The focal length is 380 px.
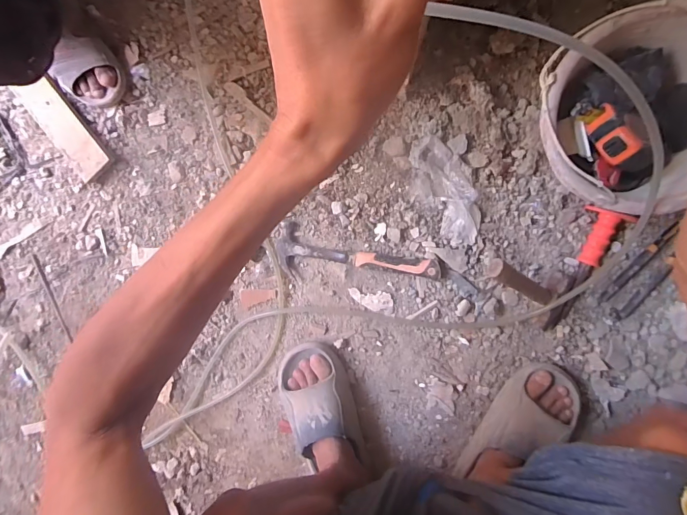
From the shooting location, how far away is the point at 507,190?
65.2 centimetres

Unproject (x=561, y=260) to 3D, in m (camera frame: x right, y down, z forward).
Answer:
(0.385, 0.006, 0.668)

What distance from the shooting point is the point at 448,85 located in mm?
635

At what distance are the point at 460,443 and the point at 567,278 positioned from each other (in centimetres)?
35.9

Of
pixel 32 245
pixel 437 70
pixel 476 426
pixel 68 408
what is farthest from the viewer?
pixel 32 245

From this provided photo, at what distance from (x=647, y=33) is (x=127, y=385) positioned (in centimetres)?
70.0

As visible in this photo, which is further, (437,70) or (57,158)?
(57,158)

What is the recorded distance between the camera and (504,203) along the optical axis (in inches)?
25.98

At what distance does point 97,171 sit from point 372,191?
0.533 meters

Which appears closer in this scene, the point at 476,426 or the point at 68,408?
the point at 68,408

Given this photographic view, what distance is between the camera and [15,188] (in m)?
0.768

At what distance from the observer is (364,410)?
720 millimetres

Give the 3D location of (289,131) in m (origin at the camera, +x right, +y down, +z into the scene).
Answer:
(-0.026, -0.061, 0.182)

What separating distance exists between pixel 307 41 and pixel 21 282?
90.9cm

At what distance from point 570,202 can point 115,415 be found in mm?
696

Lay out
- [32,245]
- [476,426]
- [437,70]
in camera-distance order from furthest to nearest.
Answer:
[32,245] > [476,426] > [437,70]

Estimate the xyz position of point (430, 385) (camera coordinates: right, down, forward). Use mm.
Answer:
(161, 238, 700)

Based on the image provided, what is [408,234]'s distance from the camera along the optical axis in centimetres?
67.7

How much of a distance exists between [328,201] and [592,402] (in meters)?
0.594

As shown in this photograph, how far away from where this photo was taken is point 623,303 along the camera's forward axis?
0.660m

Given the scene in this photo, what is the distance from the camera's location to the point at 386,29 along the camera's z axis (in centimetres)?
15.6

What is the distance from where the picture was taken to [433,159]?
65.4 cm
